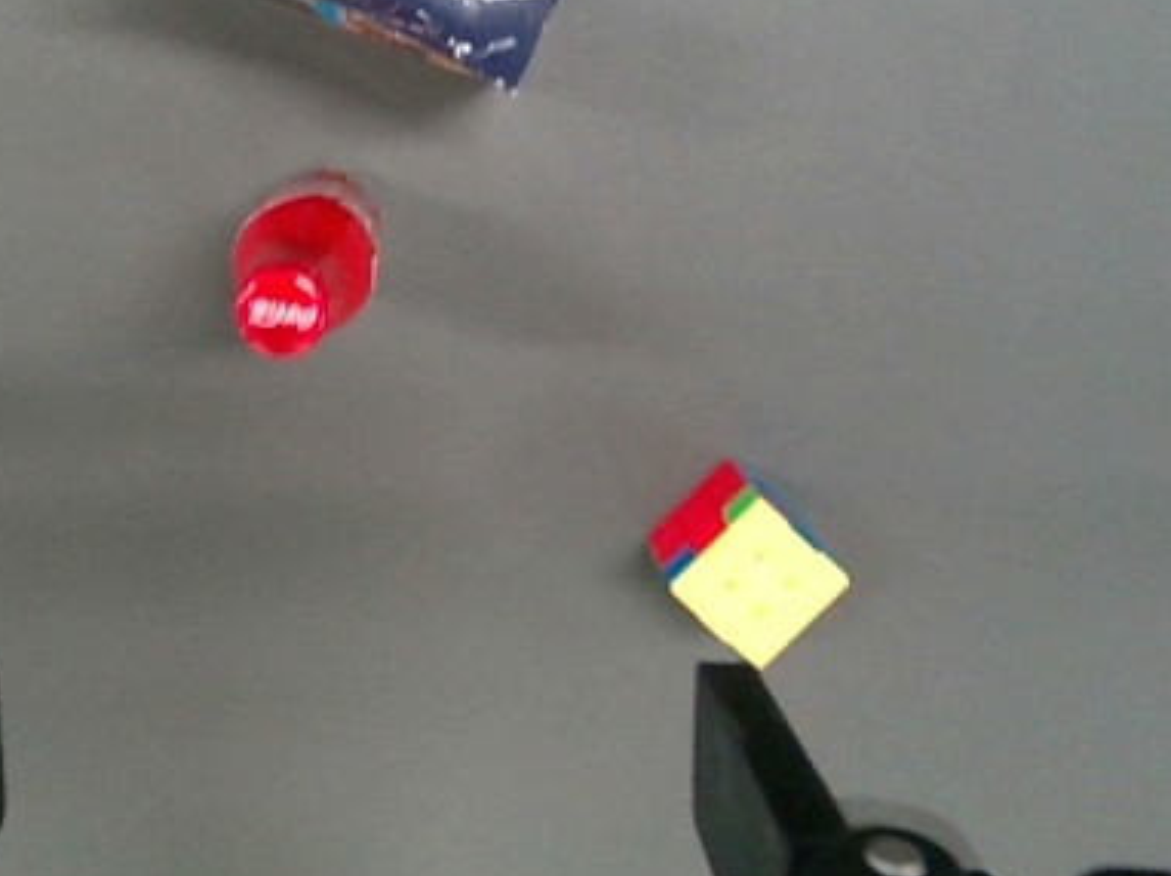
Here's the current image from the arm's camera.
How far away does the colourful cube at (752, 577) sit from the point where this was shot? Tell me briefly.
Roughly 50.9 centimeters from the viewpoint.
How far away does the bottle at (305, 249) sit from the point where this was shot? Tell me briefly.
Roughly 38.2 centimeters from the viewpoint.
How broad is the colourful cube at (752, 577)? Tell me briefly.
Looks like 7.2 centimeters.
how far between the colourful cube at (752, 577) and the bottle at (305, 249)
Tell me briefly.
Around 26.1 centimeters, point to point.
